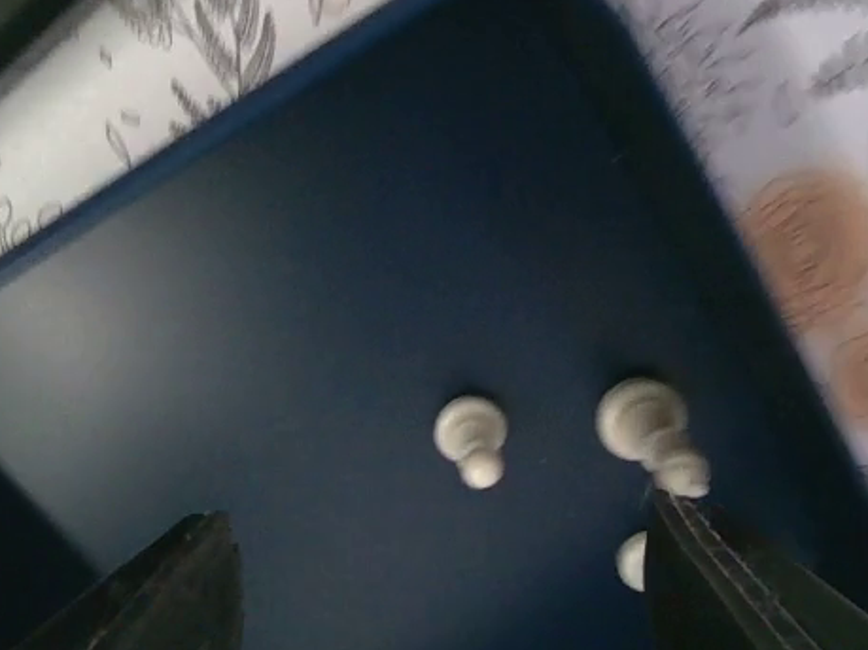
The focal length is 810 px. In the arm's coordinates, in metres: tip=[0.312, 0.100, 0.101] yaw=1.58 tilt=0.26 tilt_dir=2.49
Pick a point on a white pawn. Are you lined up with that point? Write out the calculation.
White pawn: pixel (471, 422)
Going straight down, the gripper lands at: (400, 324)
Error right in the picture ~ 0.016 m
Error up in the picture ~ -0.023 m
Picture right, in the arm's axes = (cos(yaw), sin(yaw)) = (cos(1.58), sin(1.58)) = (-0.009, 1.000)
Picture up, in the arm's axes = (-sin(yaw), cos(yaw)) = (-1.000, -0.009)
Move = error right * picture right + error up * picture up = 0.016 * (-0.009, 1.000) + (-0.023) * (-1.000, -0.009) = (0.023, 0.016) m
Goal = tip + move = (0.312, 0.100) + (0.023, 0.016) = (0.335, 0.116) m
Distance to move = sqrt(0.023**2 + 0.016**2) = 0.028 m
Lined up (within 0.02 m)? 0.028 >= 0.02, so no
